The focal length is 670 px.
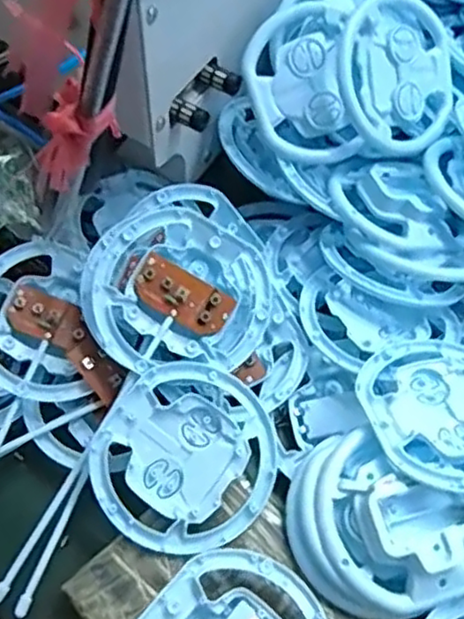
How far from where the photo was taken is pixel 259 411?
39.8 cm

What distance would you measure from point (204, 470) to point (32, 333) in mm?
142

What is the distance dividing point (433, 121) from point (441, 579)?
31.1cm

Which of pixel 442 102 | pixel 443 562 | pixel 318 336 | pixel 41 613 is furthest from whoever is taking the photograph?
pixel 442 102

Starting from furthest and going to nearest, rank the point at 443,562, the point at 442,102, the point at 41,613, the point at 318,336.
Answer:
the point at 442,102 > the point at 318,336 > the point at 41,613 > the point at 443,562

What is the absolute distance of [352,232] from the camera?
1.511 ft

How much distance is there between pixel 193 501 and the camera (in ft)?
1.239

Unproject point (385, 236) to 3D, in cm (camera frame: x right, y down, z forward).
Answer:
(10.3, -4.9, 44.9)

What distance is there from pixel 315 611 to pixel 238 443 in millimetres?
97

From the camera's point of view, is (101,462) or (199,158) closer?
(101,462)

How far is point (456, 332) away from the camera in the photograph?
446 millimetres

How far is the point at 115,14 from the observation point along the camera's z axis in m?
0.233

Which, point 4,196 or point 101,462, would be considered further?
point 4,196

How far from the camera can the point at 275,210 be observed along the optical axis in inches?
20.37

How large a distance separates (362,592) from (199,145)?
12.74 inches

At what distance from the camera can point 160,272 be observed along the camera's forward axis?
1.338 feet

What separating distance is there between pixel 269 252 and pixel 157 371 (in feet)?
0.463

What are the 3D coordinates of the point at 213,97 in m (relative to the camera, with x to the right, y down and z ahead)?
(-0.013, -0.150, 0.474)

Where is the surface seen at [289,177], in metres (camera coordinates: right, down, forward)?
(0.040, -0.090, 0.461)

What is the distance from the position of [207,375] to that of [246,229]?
12.0cm

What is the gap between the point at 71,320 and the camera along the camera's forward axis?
429 mm

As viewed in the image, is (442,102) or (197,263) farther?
(442,102)

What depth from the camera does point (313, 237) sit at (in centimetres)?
49.5
